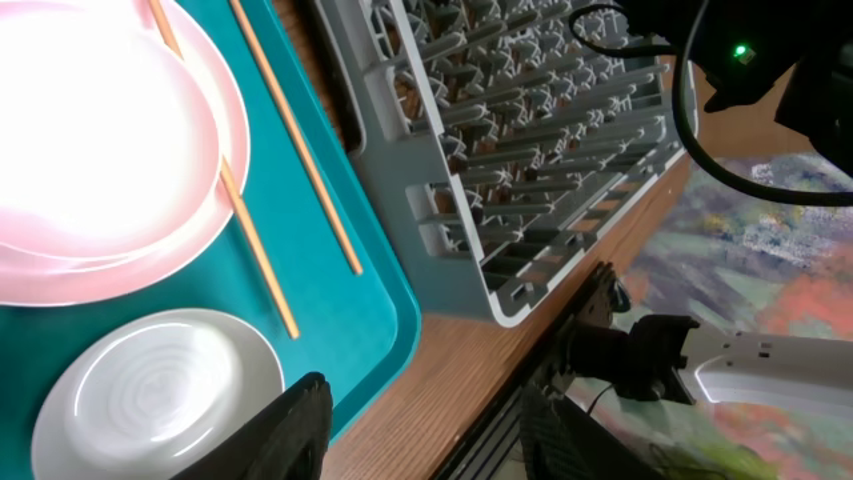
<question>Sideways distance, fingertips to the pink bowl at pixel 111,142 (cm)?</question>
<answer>17.9 cm left</answer>
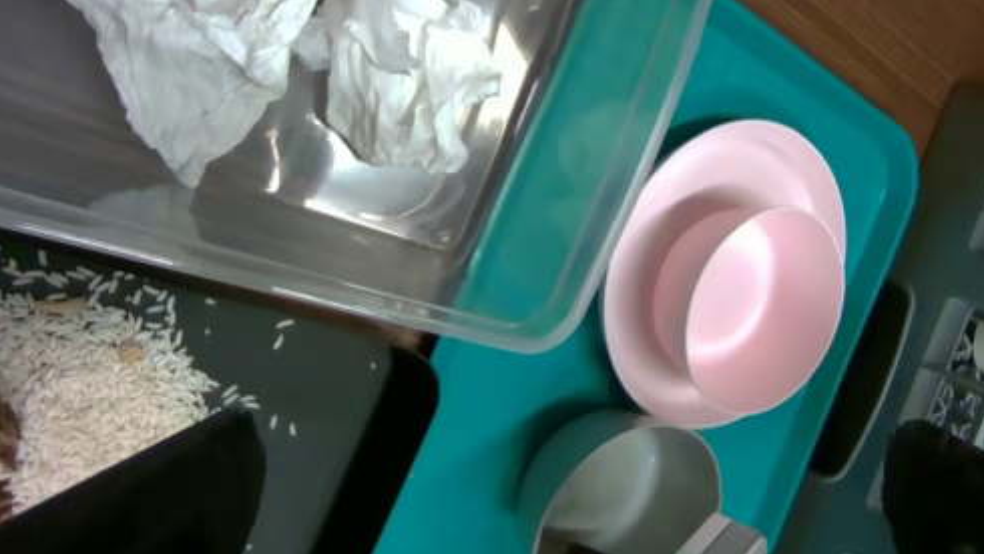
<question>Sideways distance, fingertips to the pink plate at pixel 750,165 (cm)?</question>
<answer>10.4 cm right</answer>
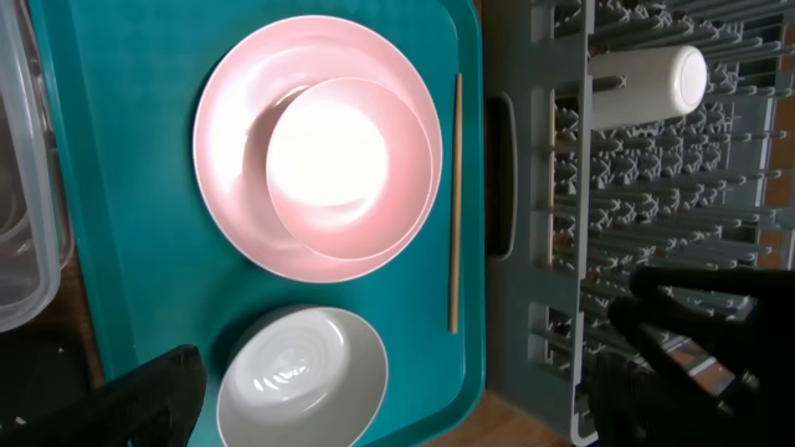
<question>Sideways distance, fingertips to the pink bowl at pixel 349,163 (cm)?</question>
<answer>3.7 cm left</answer>
